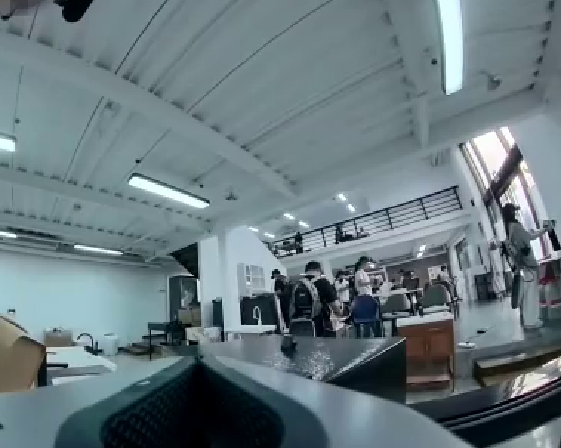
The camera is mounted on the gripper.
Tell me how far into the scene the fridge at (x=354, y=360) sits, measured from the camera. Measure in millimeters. around 312 millimeters
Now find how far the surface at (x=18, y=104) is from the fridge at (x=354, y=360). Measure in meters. around 2.834 meters
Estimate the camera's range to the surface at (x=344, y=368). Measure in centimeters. around 27.2 centimeters
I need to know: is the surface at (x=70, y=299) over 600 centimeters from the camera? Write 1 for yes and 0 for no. 0
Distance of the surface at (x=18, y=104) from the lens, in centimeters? around 101.6 centimeters
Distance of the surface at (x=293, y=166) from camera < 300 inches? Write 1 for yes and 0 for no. 1
